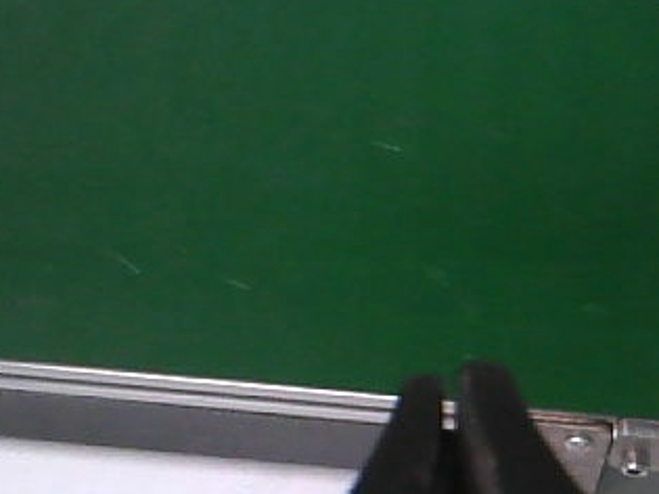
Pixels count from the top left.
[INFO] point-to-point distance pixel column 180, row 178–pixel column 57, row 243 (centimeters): 4
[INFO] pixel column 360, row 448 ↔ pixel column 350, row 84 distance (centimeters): 11
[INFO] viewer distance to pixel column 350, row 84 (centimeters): 33
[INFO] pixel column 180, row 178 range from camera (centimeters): 32
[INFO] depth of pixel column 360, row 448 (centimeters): 32
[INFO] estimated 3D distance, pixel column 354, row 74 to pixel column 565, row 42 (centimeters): 7
